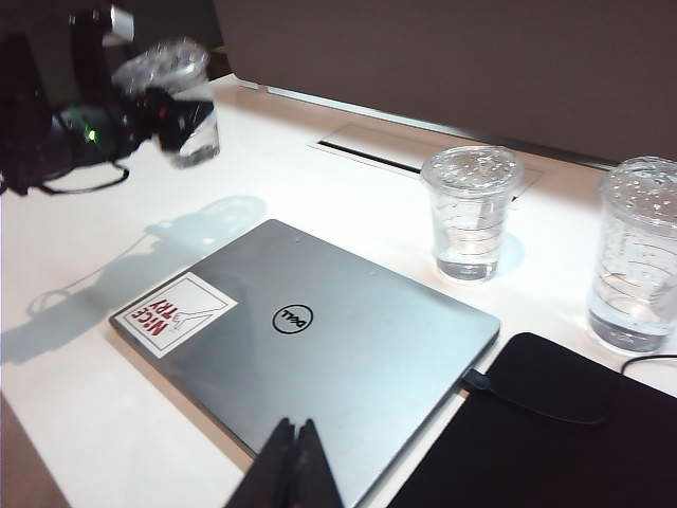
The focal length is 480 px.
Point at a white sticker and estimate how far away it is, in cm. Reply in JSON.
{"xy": [186, 306], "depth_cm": 50.6}
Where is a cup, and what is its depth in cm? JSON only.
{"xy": [471, 180], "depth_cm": 45.0}
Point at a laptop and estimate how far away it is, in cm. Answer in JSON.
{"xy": [282, 325], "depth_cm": 46.8}
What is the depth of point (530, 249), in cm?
55.4
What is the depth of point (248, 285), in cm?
52.3
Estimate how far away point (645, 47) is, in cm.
55.7
